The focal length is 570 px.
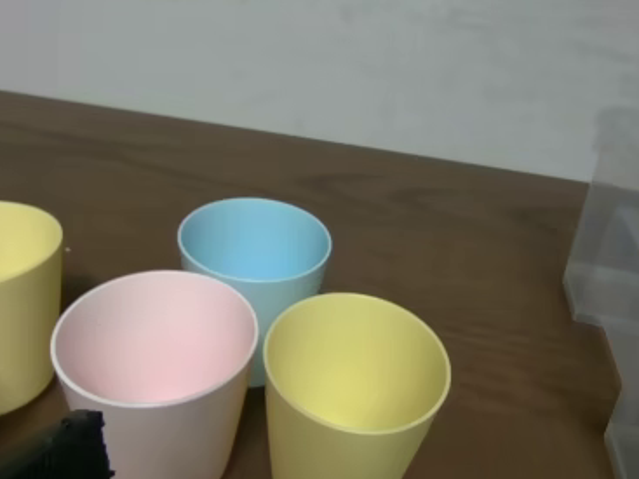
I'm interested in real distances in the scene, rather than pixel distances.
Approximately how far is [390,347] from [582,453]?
0.138m

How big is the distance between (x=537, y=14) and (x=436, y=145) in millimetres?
159

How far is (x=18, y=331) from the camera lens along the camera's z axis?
27.0 centimetres

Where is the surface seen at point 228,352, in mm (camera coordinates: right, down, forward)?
(-39, 50, 255)

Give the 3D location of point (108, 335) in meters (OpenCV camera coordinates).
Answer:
(-0.089, 0.041, 0.248)

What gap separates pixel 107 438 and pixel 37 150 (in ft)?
1.268

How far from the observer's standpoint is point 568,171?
593 mm

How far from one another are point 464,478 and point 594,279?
18.5 centimetres

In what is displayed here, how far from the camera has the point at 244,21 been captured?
1.807ft

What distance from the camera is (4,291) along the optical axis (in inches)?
9.98

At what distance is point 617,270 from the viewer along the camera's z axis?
1.162ft

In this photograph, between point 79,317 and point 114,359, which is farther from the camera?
point 114,359

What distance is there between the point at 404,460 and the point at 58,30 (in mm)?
547

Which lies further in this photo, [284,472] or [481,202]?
[481,202]

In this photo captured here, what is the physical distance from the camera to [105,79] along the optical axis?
601mm

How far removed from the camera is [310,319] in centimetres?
25.3

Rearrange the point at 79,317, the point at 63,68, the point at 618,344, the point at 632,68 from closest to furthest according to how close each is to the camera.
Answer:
1. the point at 79,317
2. the point at 618,344
3. the point at 632,68
4. the point at 63,68

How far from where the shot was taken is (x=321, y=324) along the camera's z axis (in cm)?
25.7

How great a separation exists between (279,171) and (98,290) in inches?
12.44

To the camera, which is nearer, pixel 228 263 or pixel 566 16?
pixel 228 263

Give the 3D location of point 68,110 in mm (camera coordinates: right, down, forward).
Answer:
(-255, -132, 598)

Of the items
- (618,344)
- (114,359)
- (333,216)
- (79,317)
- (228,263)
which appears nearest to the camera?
(79,317)

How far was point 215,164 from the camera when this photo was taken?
0.536m
